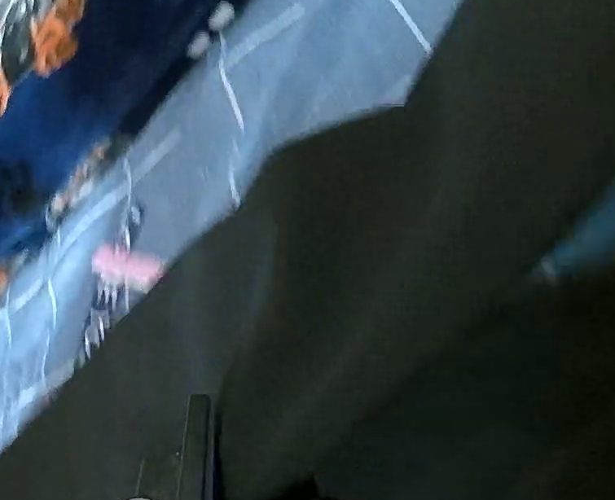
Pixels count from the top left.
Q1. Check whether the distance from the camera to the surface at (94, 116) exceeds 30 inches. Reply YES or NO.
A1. NO

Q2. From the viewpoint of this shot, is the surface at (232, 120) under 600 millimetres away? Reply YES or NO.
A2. YES

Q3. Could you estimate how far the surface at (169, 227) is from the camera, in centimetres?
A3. 30.1 centimetres

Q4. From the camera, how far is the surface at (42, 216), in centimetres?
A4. 42.3 centimetres

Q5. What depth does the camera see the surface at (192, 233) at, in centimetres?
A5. 28.4 centimetres

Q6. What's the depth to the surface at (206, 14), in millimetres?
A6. 326 millimetres

